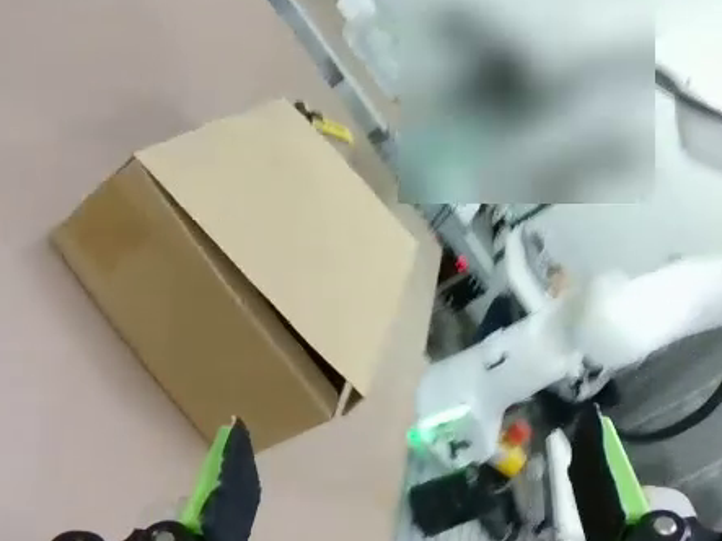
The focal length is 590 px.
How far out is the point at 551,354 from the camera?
0.841 metres

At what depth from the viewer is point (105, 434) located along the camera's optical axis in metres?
0.292

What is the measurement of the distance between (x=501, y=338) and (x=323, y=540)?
0.557 metres

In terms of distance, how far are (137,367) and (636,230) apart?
360.3 cm

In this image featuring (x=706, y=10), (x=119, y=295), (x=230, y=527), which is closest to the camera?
(x=230, y=527)

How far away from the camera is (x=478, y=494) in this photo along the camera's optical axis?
0.784m

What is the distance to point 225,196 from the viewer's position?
0.336m

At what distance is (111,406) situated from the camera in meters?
0.306

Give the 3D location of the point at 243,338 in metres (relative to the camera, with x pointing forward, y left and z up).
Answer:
(0.314, 0.063, -0.037)

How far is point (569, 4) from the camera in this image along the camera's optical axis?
113.61 inches

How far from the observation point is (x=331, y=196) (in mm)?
454

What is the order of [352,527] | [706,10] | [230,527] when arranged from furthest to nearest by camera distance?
[706,10], [352,527], [230,527]

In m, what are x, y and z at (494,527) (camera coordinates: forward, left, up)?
(0.926, -0.225, -0.438)

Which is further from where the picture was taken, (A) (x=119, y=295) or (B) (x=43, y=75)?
(B) (x=43, y=75)

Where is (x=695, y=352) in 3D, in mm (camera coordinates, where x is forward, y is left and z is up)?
(3454, -2200, -556)

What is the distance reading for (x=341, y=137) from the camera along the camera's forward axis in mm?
850

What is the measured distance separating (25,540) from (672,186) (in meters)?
3.716

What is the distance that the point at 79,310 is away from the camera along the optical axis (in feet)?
1.047

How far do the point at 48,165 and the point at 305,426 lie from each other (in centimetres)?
23.5

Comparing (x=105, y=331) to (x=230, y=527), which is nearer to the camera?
(x=230, y=527)

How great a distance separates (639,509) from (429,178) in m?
1.802

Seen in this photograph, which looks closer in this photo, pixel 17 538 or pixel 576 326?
pixel 17 538

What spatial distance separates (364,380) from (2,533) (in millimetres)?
214
